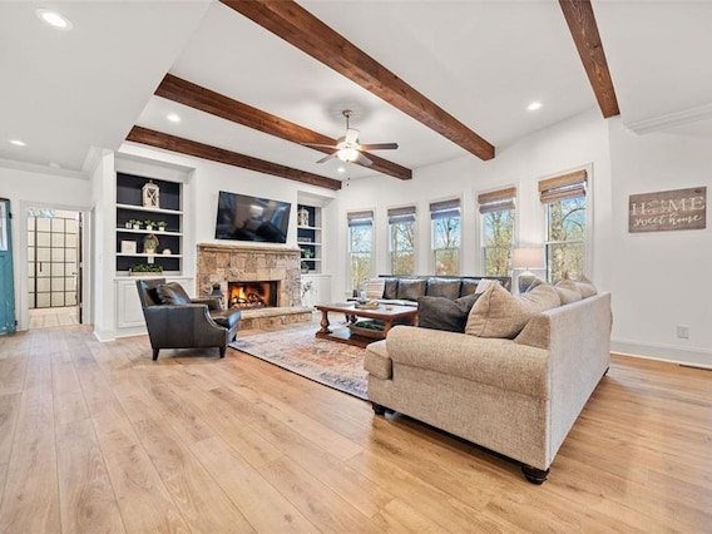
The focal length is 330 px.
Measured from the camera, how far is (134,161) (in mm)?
4945

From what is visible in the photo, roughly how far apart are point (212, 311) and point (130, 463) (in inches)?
107

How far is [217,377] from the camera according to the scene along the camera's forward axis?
9.79 ft

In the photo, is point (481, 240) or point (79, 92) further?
point (481, 240)

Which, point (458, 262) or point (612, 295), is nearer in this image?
point (612, 295)

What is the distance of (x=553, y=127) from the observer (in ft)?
14.9

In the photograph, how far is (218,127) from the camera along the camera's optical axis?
4536mm

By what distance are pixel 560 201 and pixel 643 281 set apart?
141 cm

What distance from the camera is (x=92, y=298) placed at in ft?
18.5

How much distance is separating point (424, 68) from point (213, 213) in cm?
398

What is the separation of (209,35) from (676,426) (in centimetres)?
435

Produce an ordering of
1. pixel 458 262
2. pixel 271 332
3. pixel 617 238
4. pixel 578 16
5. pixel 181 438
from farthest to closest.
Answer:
1. pixel 458 262
2. pixel 271 332
3. pixel 617 238
4. pixel 578 16
5. pixel 181 438

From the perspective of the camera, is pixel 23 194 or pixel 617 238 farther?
pixel 23 194

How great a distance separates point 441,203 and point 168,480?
18.5 ft

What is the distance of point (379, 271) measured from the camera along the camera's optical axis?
22.9 feet

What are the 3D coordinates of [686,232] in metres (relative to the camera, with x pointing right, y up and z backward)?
(3.40, 0.36, -3.48)

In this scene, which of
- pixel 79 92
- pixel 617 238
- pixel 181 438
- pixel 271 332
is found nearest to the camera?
pixel 181 438

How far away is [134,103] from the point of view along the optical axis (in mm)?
3222

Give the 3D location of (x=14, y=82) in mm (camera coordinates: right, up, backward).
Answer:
(-2945, 1594, -2791)

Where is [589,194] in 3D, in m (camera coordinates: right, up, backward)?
(2.89, 0.89, -4.15)

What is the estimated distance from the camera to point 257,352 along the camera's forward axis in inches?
149

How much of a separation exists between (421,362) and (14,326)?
630cm

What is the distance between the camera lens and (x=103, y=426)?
2074 mm
